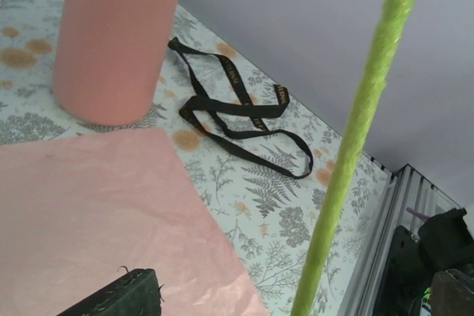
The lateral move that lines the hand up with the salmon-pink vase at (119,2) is 175 mm to the left.
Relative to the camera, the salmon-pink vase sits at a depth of 341 mm.
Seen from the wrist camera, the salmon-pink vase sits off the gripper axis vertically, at 71 mm up.
